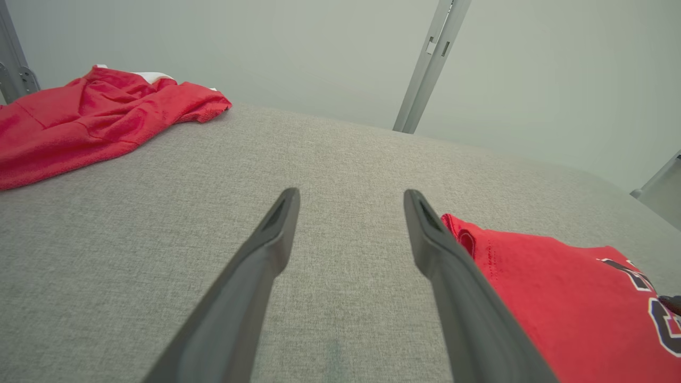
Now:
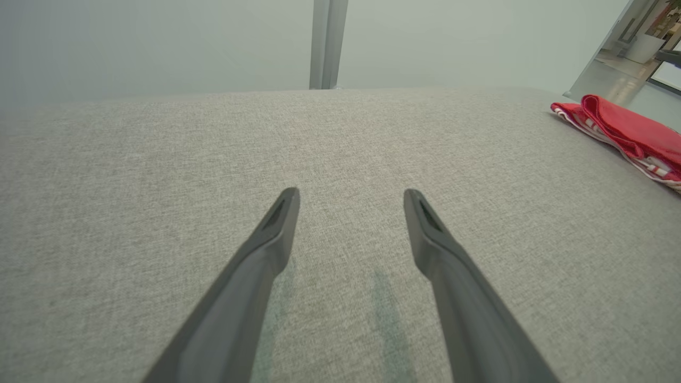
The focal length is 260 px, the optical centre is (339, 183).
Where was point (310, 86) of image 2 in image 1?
[392, 130]
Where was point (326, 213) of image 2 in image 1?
[403, 194]
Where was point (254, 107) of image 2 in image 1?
[365, 133]
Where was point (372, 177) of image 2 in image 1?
[432, 186]
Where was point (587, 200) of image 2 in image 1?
[581, 243]
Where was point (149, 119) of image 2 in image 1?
[311, 126]
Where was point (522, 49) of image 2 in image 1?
[592, 139]
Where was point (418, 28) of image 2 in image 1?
[494, 104]
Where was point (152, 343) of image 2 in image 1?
[325, 212]
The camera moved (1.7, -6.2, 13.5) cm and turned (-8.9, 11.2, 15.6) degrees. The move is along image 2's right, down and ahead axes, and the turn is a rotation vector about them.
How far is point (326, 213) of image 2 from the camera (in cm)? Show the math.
In image 1: (403, 194)
Lens distortion: small
Without the rotation = (403, 194) rotated by (8.9, -11.2, -15.6) degrees = (347, 144)
Shift in y = 144 - 213 = -69 px
Pixels from centre = 144 - 183 = -39 px
Depth = (focal length · move down - pixels from centre · move ahead) / shift = (260 · (-6.2) - (-39) · 13.5) / (-69) = (-1612 - (-526.5)) / (-69) = -1085.5 / (-69) = 15.7 cm
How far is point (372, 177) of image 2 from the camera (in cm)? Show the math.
In image 1: (432, 186)
Lens distortion: small
Without the rotation = (432, 186) rotated by (8.9, -11.2, -15.6) degrees = (371, 129)
Shift in y = 129 - 177 = -48 px
Pixels from centre = 129 - 183 = -54 px
Depth = (focal length · move down - pixels from centre · move ahead) / shift = (260 · (-6.2) - (-54) · 13.5) / (-48) = (-1612 - (-729)) / (-48) = -883 / (-48) = 18.4 cm
